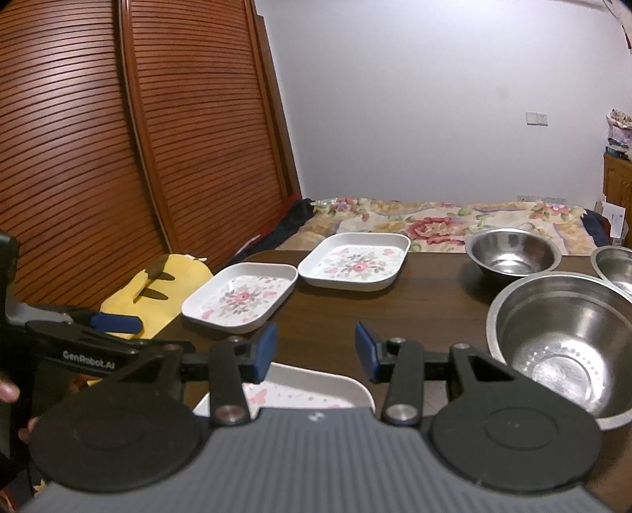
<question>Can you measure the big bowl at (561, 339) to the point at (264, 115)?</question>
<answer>52.3 inches</answer>
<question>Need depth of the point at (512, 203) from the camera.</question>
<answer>44.4 inches</answer>
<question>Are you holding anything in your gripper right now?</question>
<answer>No, my gripper is open and isn't holding anything.</answer>
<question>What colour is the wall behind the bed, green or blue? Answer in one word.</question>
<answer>White.</answer>
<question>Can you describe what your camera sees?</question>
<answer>My open gripper is over a dark brown table with white floral trays and shiny metal bowls, with a floral-covered bed, a white wall and slatted wooden doors behind it.</answer>
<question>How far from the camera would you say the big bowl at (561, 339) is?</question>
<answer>7.5 inches</answer>
